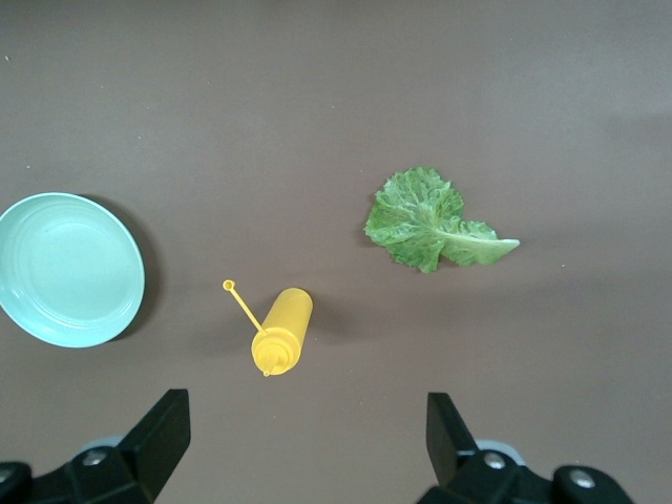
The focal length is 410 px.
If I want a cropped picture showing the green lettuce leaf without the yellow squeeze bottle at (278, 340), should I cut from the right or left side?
Left.
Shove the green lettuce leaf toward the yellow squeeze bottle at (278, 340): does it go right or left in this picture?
Left.
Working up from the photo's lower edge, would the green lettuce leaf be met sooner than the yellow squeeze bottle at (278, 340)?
No.
